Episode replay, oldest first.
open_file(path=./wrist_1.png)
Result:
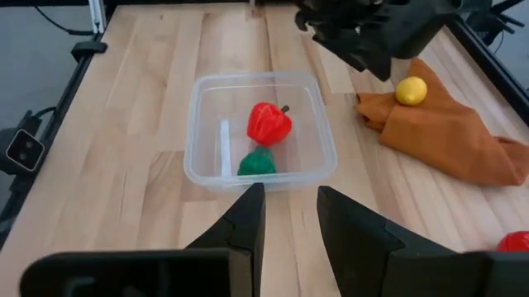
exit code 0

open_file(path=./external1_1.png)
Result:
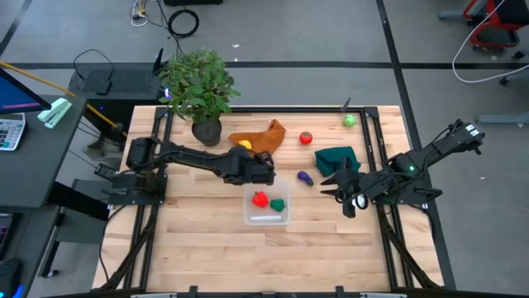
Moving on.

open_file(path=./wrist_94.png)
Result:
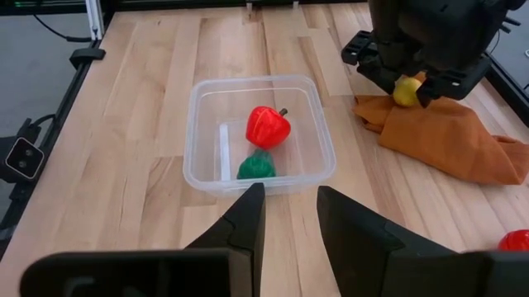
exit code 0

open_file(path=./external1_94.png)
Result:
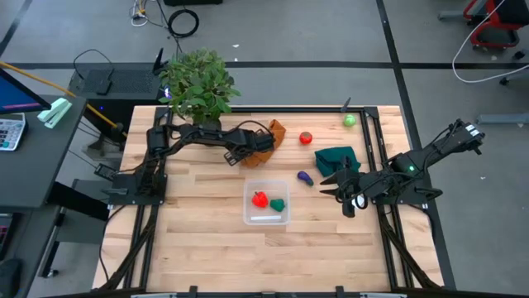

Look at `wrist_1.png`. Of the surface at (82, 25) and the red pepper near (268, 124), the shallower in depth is the red pepper near (268, 124).
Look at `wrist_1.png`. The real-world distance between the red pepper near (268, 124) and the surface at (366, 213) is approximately 27.8 centimeters.
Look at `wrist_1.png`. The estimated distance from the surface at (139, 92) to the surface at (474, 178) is 51.2 centimeters.
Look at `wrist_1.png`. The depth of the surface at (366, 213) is 8.1 centimeters.
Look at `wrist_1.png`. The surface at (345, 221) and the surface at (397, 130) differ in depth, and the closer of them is the surface at (345, 221).
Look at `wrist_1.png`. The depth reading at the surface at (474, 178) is 34.8 centimeters.
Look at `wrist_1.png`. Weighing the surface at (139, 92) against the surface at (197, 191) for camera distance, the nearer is the surface at (197, 191).
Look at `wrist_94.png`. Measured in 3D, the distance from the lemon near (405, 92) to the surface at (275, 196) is 25.9 centimeters.
